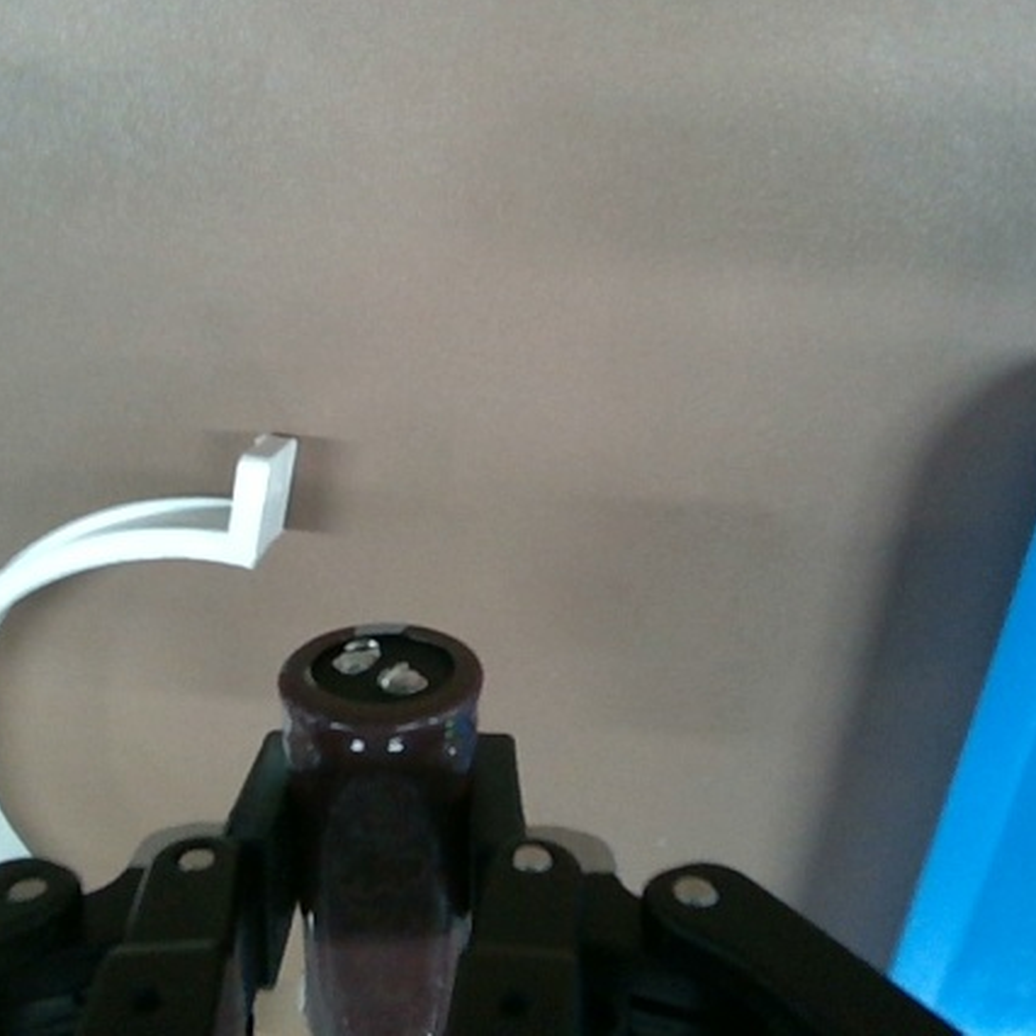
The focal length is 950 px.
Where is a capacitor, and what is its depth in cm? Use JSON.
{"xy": [380, 696], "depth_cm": 13.3}
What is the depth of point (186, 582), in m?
0.24
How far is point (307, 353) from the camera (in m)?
0.22
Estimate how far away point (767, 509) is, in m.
0.22
